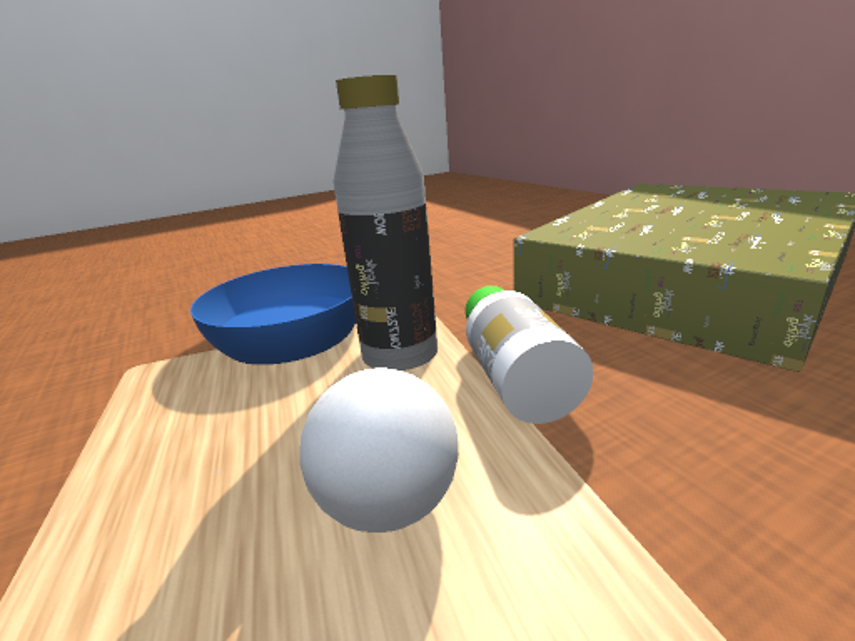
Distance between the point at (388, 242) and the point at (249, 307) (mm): 169
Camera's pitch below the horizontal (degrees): 25
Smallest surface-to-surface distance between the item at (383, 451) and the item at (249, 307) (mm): 98
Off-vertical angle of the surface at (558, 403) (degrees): 0
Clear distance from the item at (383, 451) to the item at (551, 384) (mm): 35
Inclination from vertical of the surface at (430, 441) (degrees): 28
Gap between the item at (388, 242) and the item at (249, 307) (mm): 8
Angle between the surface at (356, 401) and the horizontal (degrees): 20
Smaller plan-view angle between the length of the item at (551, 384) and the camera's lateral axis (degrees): 79
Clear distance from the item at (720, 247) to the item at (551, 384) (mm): 47
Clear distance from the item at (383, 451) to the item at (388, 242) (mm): 72
